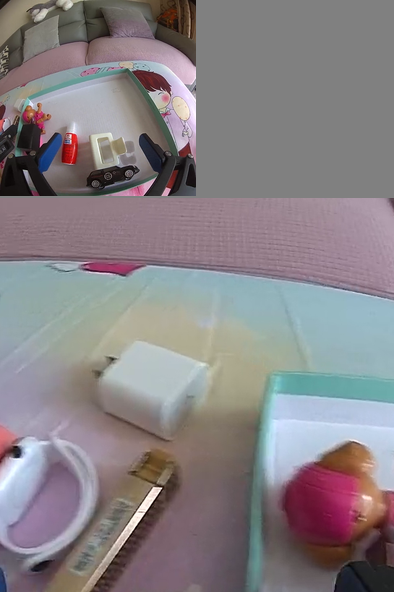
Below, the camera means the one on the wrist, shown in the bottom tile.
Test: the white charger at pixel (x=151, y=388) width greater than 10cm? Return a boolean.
False
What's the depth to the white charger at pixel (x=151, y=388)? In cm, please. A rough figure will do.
Maybe 22cm.
